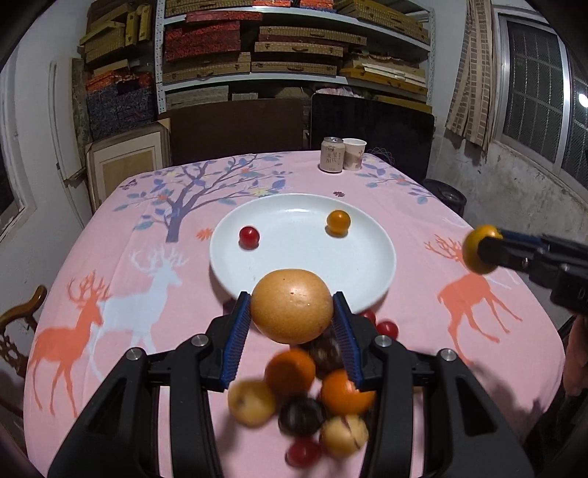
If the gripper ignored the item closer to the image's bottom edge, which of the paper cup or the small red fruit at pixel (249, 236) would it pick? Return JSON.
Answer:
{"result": "the paper cup"}
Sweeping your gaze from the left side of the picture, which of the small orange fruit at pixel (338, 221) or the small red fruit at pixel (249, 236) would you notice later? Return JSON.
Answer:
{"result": "the small orange fruit"}
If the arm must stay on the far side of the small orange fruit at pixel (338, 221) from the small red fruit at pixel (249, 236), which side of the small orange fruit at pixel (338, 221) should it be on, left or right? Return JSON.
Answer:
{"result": "right"}
